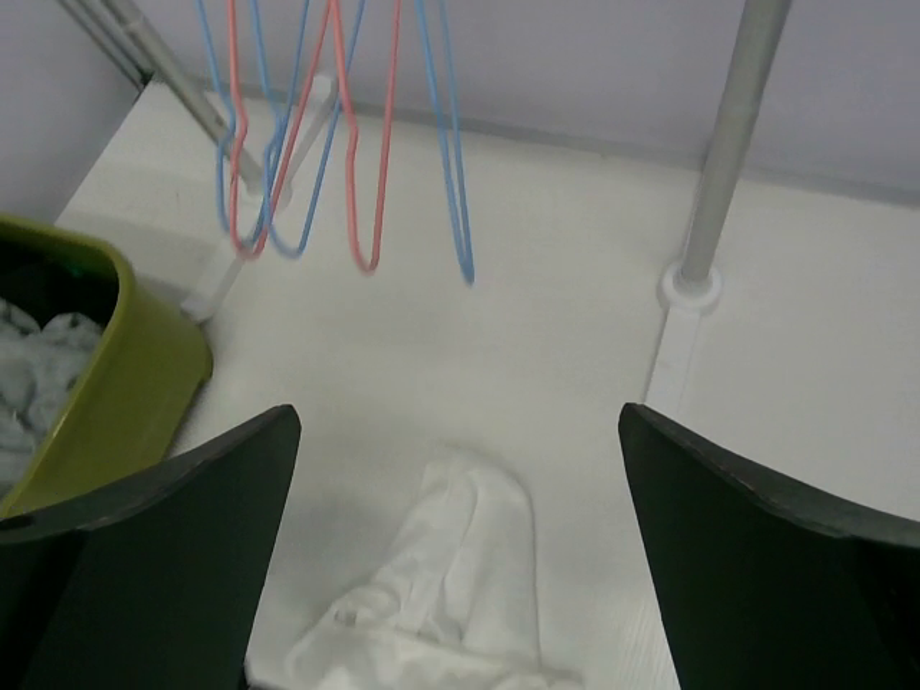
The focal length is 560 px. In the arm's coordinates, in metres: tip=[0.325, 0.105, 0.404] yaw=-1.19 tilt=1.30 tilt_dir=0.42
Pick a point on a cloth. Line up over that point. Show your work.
Cloth: pixel (442, 618)
Going straight down, the gripper lands at: (535, 545)
Error right in the image ~ -0.086 m
Error up in the image ~ -0.061 m
Image right, in the arm's axes = (cos(yaw), sin(yaw)) = (cos(-1.19), sin(-1.19)) = (0.372, -0.928)
Image up, in the arm's axes = (-sin(yaw), cos(yaw)) = (0.928, 0.372)
Move = error right * image right + error up * image up = -0.086 * (0.372, -0.928) + (-0.061) * (0.928, 0.372) = (-0.089, 0.057) m
New position = tip + move = (0.325, 0.105) + (-0.089, 0.057) = (0.236, 0.162) m
Distance to move = sqrt((-0.089)**2 + 0.057**2) = 0.106 m
Lined up to begin with (within 0.02 m)? 0.106 >= 0.02, so no
